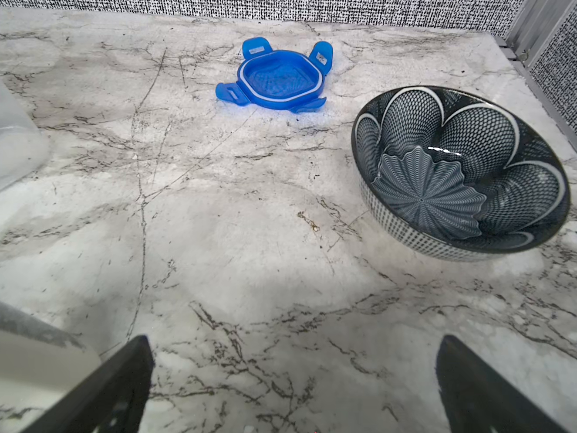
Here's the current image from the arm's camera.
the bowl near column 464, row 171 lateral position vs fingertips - 11.4 cm right.
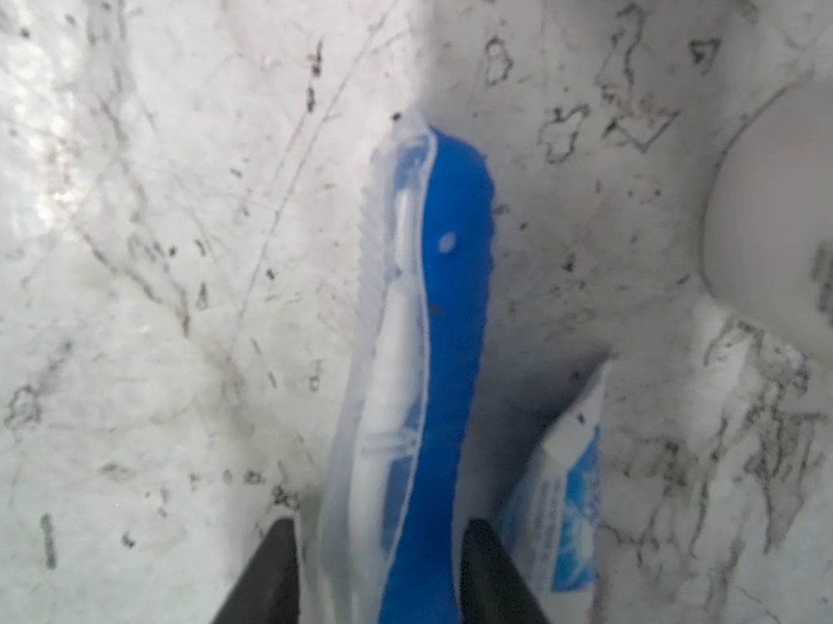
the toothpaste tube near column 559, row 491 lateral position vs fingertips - 2.9 cm right.
